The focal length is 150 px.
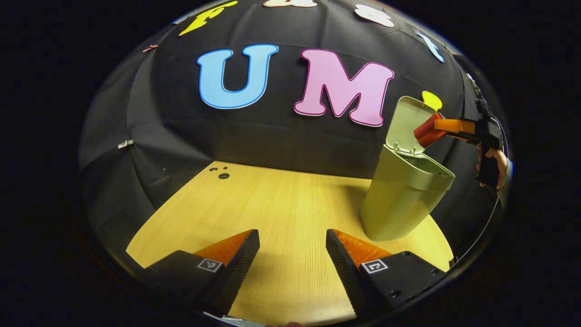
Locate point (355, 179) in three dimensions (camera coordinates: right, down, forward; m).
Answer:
(0.322, 0.071, 0.674)

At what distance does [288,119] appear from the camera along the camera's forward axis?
1.658ft

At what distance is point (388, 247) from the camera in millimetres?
314

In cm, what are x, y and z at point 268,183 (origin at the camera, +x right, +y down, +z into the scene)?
(-9.4, 7.9, 59.5)

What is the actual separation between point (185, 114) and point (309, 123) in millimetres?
535

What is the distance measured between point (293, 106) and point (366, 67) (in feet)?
1.073

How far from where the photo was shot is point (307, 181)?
631mm

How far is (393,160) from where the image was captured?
29.8 centimetres

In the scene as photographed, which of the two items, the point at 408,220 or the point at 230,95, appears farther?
the point at 230,95

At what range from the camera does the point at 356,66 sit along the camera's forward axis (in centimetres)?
34.8

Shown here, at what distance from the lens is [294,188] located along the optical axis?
57.7cm

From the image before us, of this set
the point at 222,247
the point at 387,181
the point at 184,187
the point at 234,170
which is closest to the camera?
the point at 222,247

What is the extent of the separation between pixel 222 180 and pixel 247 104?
0.375 m

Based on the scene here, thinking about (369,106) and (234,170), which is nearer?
(369,106)

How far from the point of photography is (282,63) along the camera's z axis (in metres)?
0.368

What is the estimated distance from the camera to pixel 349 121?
488 mm

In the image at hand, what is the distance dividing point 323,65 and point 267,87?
8.44 inches

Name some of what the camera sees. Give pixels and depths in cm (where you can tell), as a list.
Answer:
- can (424, 130)
- pale green bin (403, 200): 25.4 cm
- wooden table (272, 214): 43.8 cm
